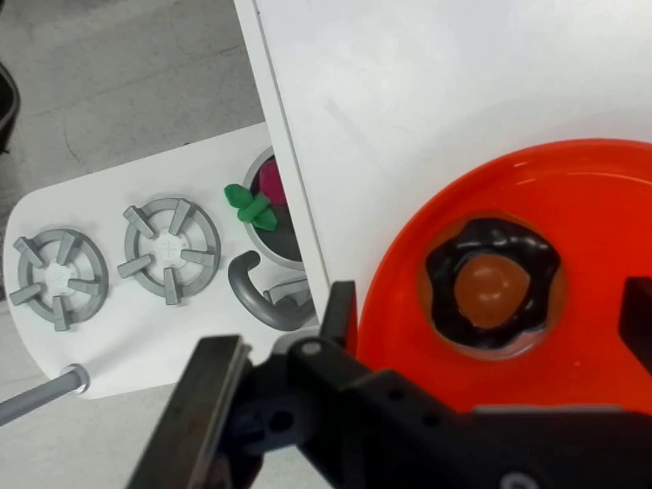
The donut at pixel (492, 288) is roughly 6.2 cm across.
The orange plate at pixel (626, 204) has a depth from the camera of 20.3 cm.
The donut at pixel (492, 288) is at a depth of 20.3 cm.
